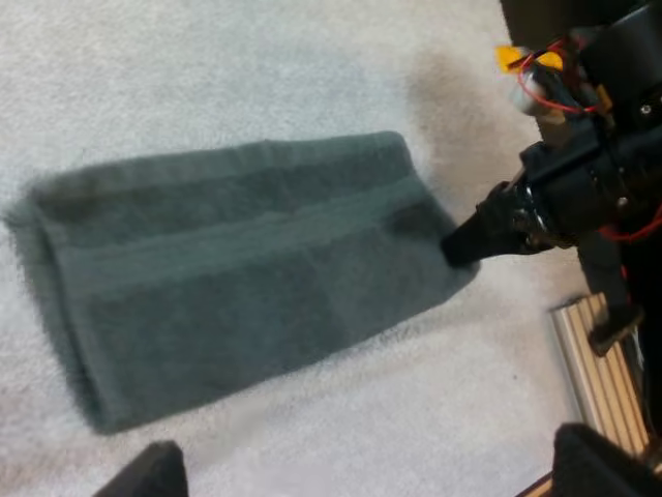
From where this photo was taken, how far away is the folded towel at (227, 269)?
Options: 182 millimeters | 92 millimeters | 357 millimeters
357 millimeters
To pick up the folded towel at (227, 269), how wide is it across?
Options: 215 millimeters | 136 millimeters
136 millimeters
